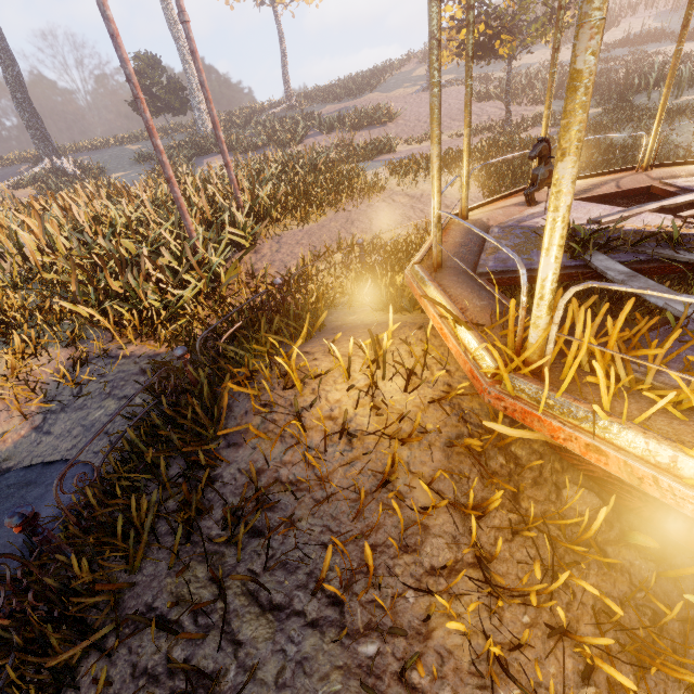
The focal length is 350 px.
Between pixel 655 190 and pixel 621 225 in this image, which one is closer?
pixel 621 225

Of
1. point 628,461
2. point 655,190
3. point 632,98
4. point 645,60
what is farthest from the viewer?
point 645,60

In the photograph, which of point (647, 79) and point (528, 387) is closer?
point (528, 387)

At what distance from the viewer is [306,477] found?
260cm

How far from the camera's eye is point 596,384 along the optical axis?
202cm

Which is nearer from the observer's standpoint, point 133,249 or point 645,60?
point 133,249

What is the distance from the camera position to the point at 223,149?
8.03m

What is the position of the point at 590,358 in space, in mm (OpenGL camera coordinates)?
(1611, -75, -2297)

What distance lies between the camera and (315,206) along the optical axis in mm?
9062

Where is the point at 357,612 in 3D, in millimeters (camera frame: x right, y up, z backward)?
(60, -1555, -2035)

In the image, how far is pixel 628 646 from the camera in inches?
65.4

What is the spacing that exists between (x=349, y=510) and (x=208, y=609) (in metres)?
1.02

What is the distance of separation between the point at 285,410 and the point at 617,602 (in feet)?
8.17

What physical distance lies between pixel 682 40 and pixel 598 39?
6.40m

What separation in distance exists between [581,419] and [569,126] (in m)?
1.37

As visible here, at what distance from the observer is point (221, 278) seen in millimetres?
6816

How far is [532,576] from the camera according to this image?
205 cm

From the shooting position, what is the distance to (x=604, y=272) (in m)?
3.33

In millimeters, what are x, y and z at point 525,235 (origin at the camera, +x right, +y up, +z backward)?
(2295, 1430, -4465)

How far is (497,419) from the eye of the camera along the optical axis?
251 centimetres

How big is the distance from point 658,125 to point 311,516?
7.87 m

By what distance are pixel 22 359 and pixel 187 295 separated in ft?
8.65

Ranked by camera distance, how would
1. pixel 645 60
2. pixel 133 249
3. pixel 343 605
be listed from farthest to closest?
pixel 645 60
pixel 133 249
pixel 343 605
